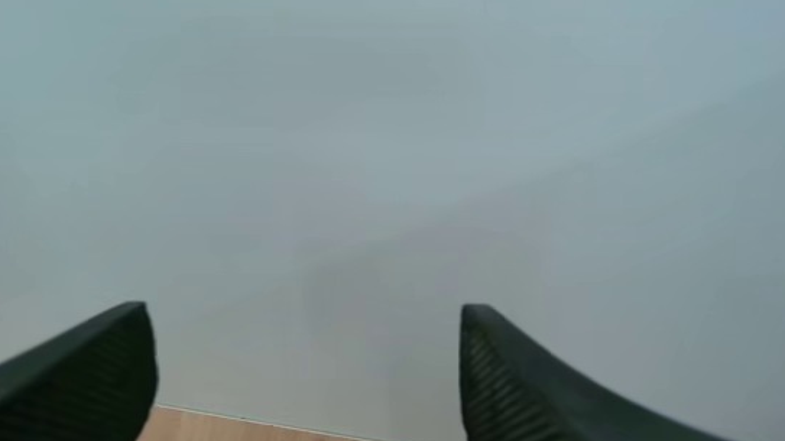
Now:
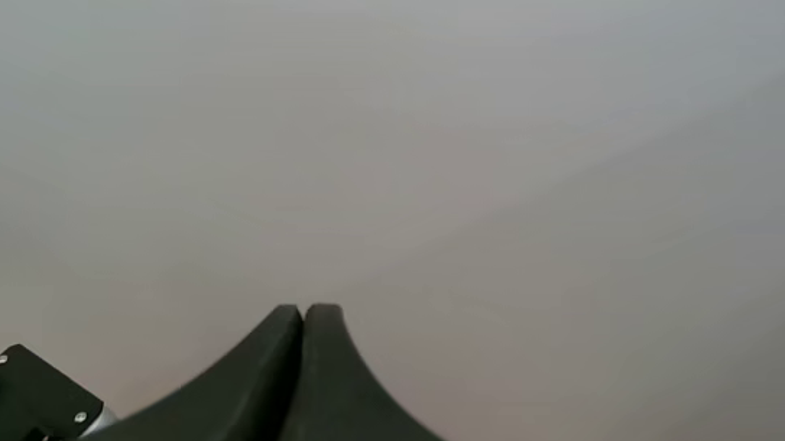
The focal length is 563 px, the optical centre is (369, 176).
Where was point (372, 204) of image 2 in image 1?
[363, 143]
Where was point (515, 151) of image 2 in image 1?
[649, 39]
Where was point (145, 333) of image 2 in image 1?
[71, 308]
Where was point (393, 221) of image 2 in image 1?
[404, 171]
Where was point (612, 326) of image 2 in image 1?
[772, 324]
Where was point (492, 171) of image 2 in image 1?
[594, 81]
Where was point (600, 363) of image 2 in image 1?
[737, 368]
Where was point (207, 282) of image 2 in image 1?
[129, 253]
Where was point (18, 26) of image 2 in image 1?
out of view
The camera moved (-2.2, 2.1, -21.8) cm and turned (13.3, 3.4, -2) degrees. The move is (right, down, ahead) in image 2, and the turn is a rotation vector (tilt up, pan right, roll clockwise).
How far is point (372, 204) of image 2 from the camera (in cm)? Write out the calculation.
Match in image 1: (363, 143)
Lens distortion: small
Without the rotation = (363, 143) rotated by (-13.3, -3.4, 2) degrees = (328, 274)
Shift in y = 274 − 204 = 70 px
Pixels from centre = 274 − 176 = 98 px
Depth = (focal length × move down − pixels from centre × move ahead) ÷ shift = (563 × 2.1 − 98 × (-21.8)) ÷ 70 = (1182.3 − (-2136.4)) ÷ 70 = 3318.7 ÷ 70 = 47.4 cm
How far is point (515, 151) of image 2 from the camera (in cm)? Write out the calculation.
Match in image 1: (649, 39)
Lens distortion: small
Without the rotation = (649, 39) rotated by (-13.3, -3.4, 2) degrees = (604, 183)
Shift in x = 604 − 515 = 89 px
Pixels from centre = 604 − 369 = 235 px
Depth = (focal length × move right − pixels from centre × move ahead) ÷ shift = (563 × (-2.2) − 235 × (-21.8)) ÷ 89 = (-1238.6 − (-5123)) ÷ 89 = 3884.4 ÷ 89 = 43.6 cm
